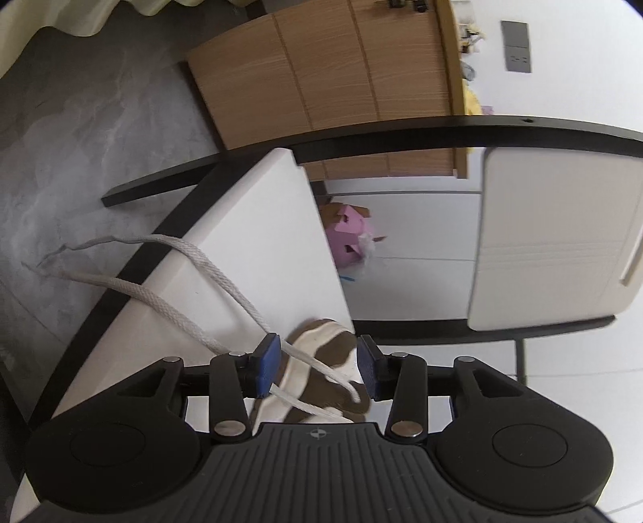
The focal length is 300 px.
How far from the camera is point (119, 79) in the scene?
41.2 cm

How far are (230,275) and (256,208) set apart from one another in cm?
5.8

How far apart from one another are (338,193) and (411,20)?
34.68 inches

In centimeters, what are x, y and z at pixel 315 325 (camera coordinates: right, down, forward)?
(-0.2, 5.4, 29.0)

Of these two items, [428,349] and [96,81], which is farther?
[428,349]

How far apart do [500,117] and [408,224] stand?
0.791m

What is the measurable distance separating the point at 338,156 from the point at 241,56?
43.2 cm

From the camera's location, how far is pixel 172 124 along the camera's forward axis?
0.566 m

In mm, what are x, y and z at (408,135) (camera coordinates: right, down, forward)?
(81, -119, 241)

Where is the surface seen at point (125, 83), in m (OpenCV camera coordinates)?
(-0.386, -0.374, 0.426)

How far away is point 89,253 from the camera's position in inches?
17.03

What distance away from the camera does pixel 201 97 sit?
2.072ft

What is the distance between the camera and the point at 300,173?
0.950 ft

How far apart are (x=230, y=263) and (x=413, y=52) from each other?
0.485 metres

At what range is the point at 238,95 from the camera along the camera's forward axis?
1.855 feet

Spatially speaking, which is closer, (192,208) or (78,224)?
(192,208)

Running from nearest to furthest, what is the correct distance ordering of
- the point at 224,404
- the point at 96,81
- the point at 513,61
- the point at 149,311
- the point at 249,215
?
1. the point at 224,404
2. the point at 149,311
3. the point at 249,215
4. the point at 96,81
5. the point at 513,61

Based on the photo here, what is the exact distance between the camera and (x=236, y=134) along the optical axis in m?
0.648

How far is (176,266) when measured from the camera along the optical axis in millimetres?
151

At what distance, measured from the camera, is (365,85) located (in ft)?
1.588

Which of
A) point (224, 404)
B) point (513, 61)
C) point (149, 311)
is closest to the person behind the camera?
point (224, 404)

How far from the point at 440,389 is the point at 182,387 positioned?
0.088 metres
